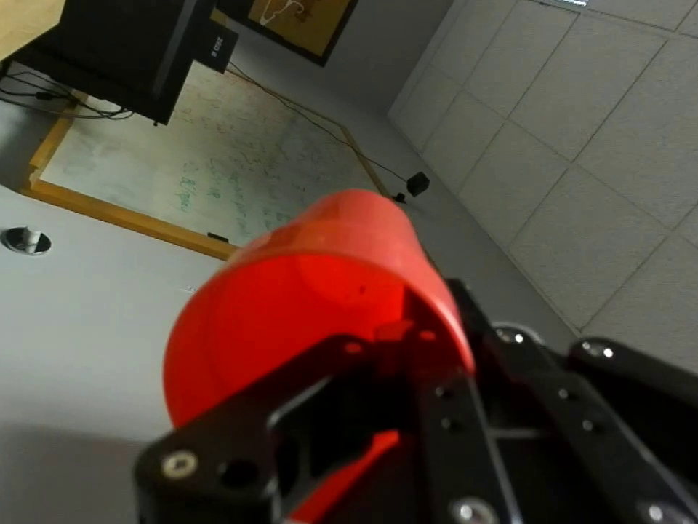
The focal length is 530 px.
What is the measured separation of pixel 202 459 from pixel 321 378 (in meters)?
0.030

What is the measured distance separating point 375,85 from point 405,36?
0.293 metres

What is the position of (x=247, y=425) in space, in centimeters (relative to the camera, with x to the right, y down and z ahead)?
(-1.8, 2.9, 9.4)

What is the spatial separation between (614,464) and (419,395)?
1.26 inches

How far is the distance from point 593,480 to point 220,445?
0.189ft

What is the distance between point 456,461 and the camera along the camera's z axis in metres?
0.078

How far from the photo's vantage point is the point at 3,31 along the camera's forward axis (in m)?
0.572

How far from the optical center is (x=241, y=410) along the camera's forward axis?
0.098m

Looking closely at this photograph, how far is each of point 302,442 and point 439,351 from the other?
0.037 meters

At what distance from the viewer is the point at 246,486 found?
8.7 cm

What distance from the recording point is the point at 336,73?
294.4 cm

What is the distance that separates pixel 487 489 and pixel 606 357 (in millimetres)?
60

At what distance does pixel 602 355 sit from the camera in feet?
0.390

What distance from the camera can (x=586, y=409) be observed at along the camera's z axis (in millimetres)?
95

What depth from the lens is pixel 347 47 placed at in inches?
114.79

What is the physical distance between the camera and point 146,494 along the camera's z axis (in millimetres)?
79

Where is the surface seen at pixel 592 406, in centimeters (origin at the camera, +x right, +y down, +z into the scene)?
(4.2, 2.5, 9.5)

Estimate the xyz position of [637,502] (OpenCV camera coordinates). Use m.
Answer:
(0.038, 0.032, 0.072)
